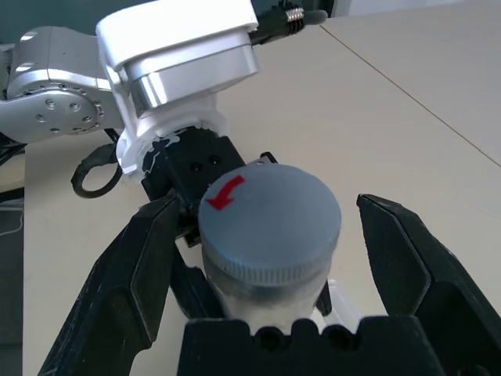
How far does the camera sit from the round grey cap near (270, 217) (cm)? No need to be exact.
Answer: 11 centimetres
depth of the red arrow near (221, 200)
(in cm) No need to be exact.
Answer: 12 centimetres
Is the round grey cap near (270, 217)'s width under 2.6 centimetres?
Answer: No
